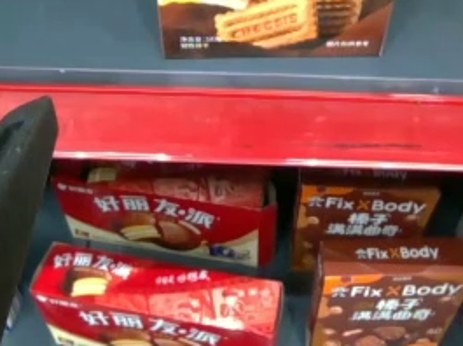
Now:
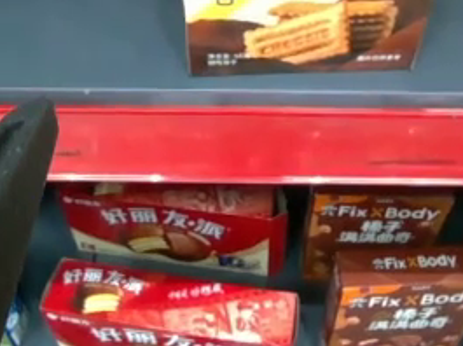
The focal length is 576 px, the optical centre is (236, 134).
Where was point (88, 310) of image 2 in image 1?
[76, 293]
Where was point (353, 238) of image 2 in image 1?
[341, 230]
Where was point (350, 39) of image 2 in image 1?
[318, 24]
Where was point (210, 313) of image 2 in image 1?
[195, 299]
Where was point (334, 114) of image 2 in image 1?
[301, 97]
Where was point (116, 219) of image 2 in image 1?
[108, 206]
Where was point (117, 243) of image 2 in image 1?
[111, 231]
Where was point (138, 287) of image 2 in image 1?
[126, 272]
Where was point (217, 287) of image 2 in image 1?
[203, 274]
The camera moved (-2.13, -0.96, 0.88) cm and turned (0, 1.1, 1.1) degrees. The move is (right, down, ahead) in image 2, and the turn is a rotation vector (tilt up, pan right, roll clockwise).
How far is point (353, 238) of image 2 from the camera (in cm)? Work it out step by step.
Match in image 1: (341, 230)
Lens distortion: small
Corrected for the turn = (341, 230) rotated by (0, -1.1, -1.1) degrees = (331, 228)
Parallax in x = 331 - 353 = -22 px
Pixels from centre = 331 - 236 = 95 px
Depth = (focal length * move right - pixels from centre * move ahead) / parallax = (576 * (-2.13) - 95 * 0.88) / (-22) = (-1226.88 - 83.6) / (-22) = -1310.48 / (-22) = 59.6 cm
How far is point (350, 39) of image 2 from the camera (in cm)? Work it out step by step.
Match in image 1: (318, 24)
Lens distortion: small
Corrected for the turn = (318, 24) rotated by (0, -1.1, -1.1) degrees = (305, 23)
Parallax in x = 305 - 350 = -45 px
Pixels from centre = 305 - 236 = 69 px
Depth = (focal length * move right - pixels from centre * move ahead) / parallax = (576 * (-2.13) - 69 * 0.88) / (-45) = (-1226.88 - 60.72) / (-45) = -1287.6 / (-45) = 28.6 cm
